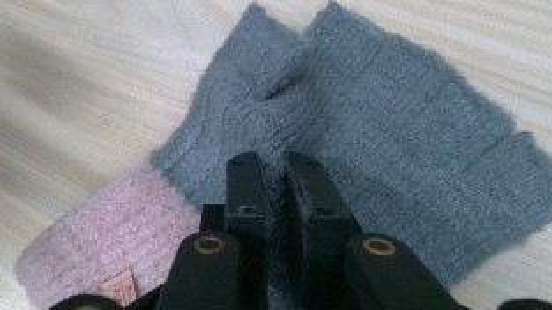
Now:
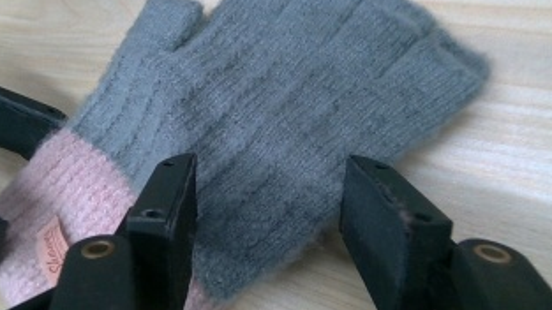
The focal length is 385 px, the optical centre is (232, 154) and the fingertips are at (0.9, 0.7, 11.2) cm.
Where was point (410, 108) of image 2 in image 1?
[498, 210]
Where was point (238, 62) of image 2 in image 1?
[312, 135]
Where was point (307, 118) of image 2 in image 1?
[384, 210]
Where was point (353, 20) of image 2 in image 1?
[440, 101]
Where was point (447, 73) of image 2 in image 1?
[544, 176]
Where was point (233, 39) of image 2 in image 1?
[308, 104]
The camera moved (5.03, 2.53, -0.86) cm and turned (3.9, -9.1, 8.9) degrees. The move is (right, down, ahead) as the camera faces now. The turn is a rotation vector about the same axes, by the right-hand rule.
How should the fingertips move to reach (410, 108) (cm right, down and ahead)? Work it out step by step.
Same point in image 1: (498, 210)
Lens distortion: small
Corrected for the turn = (498, 210) rotated by (-3.9, 9.1, -8.9) degrees = (612, 193)
Parallax in x = 612 - 410 = 202 px
Pixels from centre = 612 - 232 = 380 px
Depth = (focal length * move right - pixels from centre * move ahead) / parallax = (385 * 5.03 - 380 * (-0.86)) / 202 = (1936.55 - (-326.8)) / 202 = 2263.35 / 202 = 11.2 cm
Right of the camera = (x - centre x) * depth / focal length = (410 - 232) * 11.2 / 385 = 5.2 cm
Down from the camera = (y - centre y) * depth / focal length = (108 - 154) * 11.2 / 385 = -1.3 cm
Offset = (right, down, depth) - fingertips = (5.2, -1.3, 11.2) - (0.9, 0.7, 11.2) = (4.3, -2.0, 0.0) cm
Is that point where the fingertips would close? no
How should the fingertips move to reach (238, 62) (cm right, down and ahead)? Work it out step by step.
Same point in image 1: (312, 135)
Lens distortion: small
Corrected for the turn = (312, 135) rotated by (-3.9, 9.1, -8.9) degrees = (376, 143)
Parallax in x = 376 - 238 = 138 px
Pixels from centre = 376 - 232 = 144 px
Depth = (focal length * move right - pixels from centre * move ahead) / parallax = (385 * 5.03 - 144 * (-0.86)) / 138 = (1936.55 - (-123.84)) / 138 = 2060.39 / 138 = 14.9 cm
Right of the camera = (x - centre x) * depth / focal length = (238 - 232) * 14.9 / 385 = 0.2 cm
Down from the camera = (y - centre y) * depth / focal length = (62 - 154) * 14.9 / 385 = -3.6 cm
Offset = (right, down, depth) - fingertips = (0.2, -3.6, 14.9) - (0.9, 0.7, 11.2) = (-0.7, -4.3, 3.7) cm
Is that point where the fingertips would close? no
